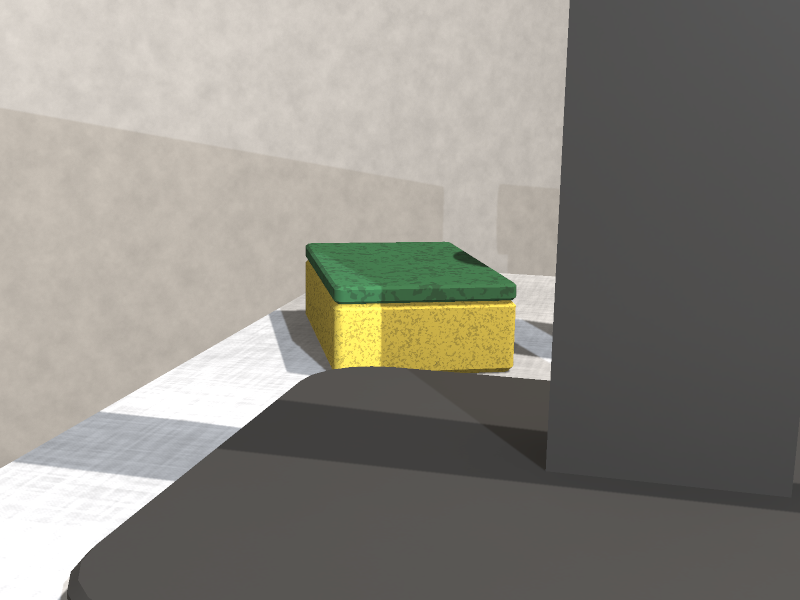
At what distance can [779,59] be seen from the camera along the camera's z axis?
8.34 inches

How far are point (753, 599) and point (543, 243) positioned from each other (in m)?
3.204

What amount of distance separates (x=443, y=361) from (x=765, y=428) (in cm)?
14.4

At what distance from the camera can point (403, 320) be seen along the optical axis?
1.145ft

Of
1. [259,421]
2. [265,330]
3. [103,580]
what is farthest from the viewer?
[265,330]

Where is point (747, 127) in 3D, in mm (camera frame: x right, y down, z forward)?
(74, -37, 216)

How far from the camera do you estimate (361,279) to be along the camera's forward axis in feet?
1.172

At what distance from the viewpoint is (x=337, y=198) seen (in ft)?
9.595

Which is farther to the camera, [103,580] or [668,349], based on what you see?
[668,349]

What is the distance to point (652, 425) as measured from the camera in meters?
0.233

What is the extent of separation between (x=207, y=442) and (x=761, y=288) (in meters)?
0.153

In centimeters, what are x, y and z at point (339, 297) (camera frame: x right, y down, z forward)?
(-2.0, -0.1, 34.4)

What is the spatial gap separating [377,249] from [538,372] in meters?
0.097

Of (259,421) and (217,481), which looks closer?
(217,481)

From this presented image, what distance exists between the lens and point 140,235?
2.646 meters

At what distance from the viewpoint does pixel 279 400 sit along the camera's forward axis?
29.2cm

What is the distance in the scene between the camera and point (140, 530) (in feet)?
0.675
